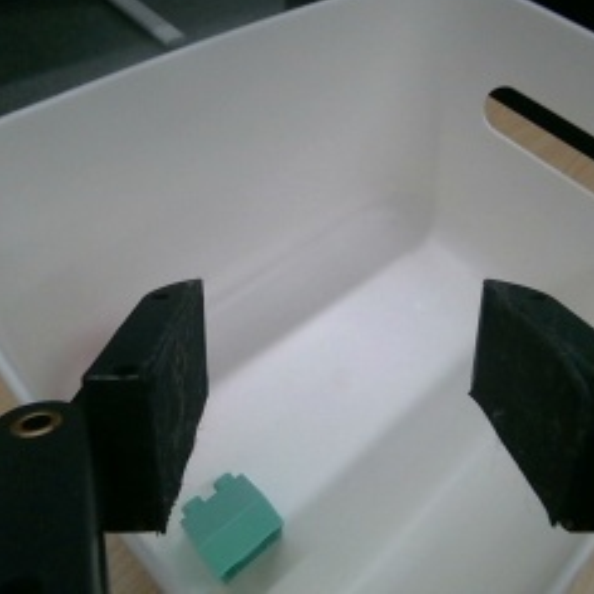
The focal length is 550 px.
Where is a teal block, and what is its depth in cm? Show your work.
Pixel: (232, 522)
Opposite edges: (197, 548), (263, 498)
Apparent size = √((263 - 197)² + (548 - 498)²) = 83 px
Real size ≈ 3.1 cm
Distance from the camera = focal length × real size / apparent size = 550 × 3.1 / 83 = 20.5 cm
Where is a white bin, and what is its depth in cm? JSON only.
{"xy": [283, 164], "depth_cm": 27.1}
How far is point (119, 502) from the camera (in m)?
0.07
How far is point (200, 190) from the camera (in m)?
0.24
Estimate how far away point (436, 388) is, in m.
0.28
